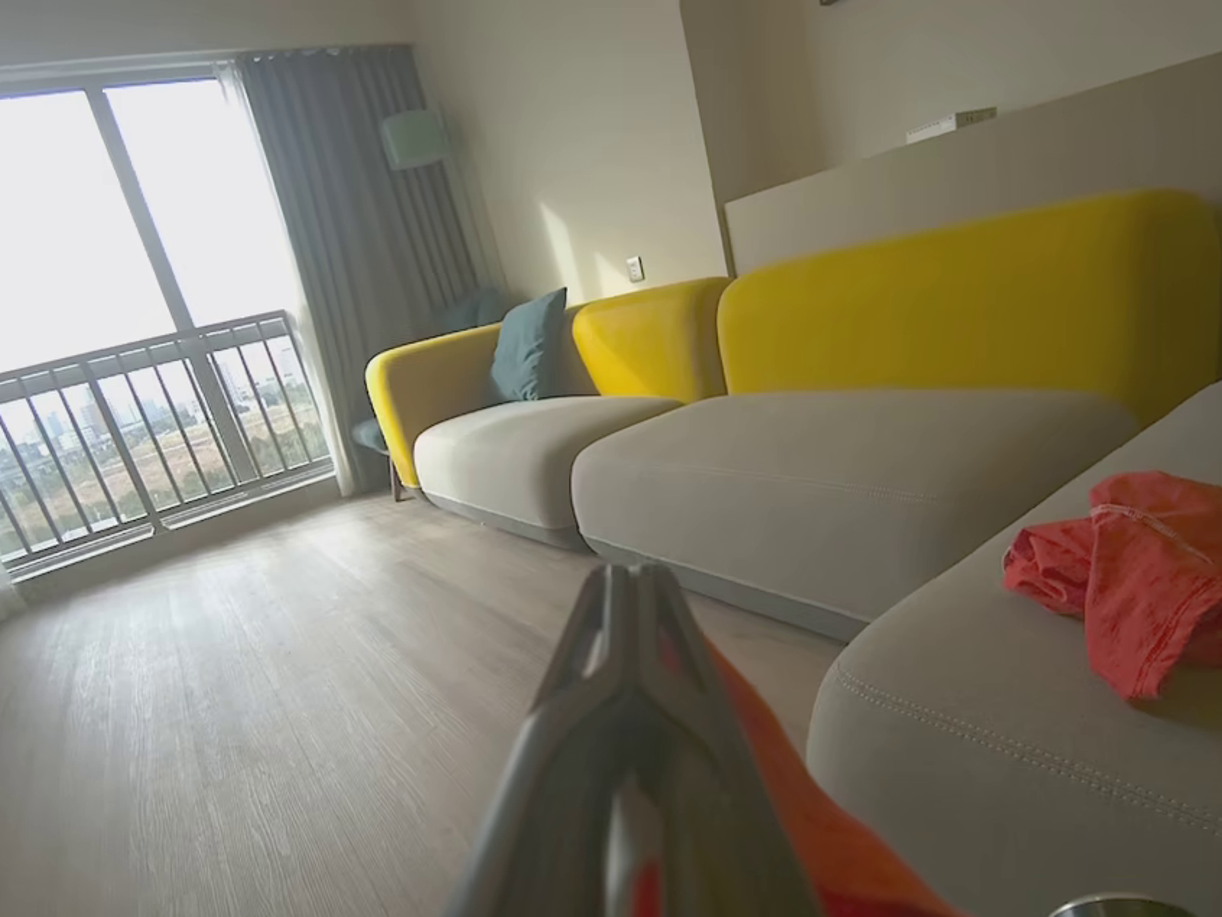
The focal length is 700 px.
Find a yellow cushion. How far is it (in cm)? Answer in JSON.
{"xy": [1058, 298], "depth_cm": 124.7}
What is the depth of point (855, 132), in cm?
201.1
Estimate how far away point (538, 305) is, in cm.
256.1
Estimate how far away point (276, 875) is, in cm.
101.9
